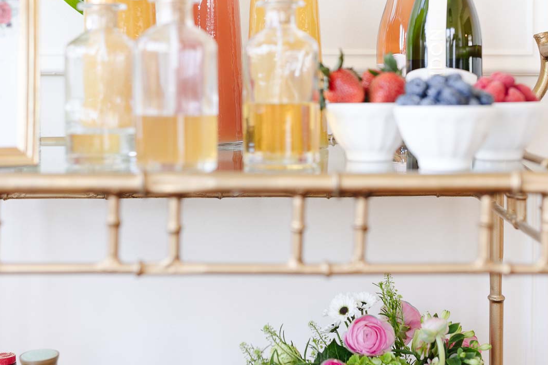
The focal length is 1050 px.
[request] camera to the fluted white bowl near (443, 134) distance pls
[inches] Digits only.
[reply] 41.0
